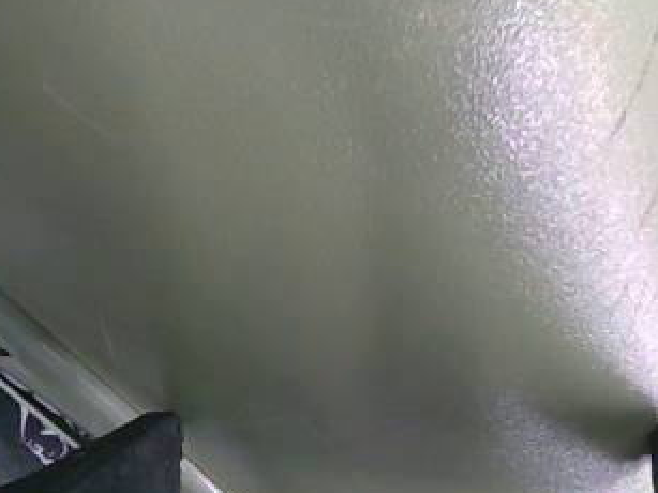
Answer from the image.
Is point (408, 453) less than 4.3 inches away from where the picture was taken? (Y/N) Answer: N
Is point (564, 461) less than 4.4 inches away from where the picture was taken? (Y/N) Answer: N
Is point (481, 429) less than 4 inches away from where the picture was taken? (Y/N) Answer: N
